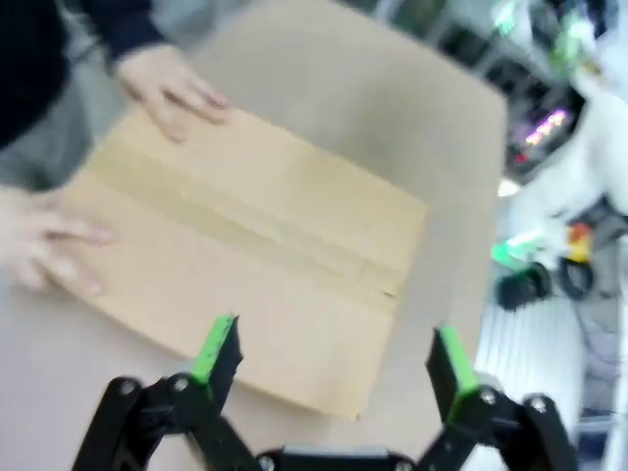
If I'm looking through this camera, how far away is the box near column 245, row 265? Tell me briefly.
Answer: The box near column 245, row 265 sits about 12.5 inches away.
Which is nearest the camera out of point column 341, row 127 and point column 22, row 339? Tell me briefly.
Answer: point column 22, row 339
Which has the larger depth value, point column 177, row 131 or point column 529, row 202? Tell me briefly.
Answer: Point column 529, row 202 is the more distant one.
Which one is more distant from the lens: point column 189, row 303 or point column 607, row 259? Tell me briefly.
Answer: Point column 607, row 259.
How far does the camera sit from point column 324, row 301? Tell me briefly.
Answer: Close to 12.7 inches.
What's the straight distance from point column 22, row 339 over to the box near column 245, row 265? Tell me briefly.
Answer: 12.2 inches or so.
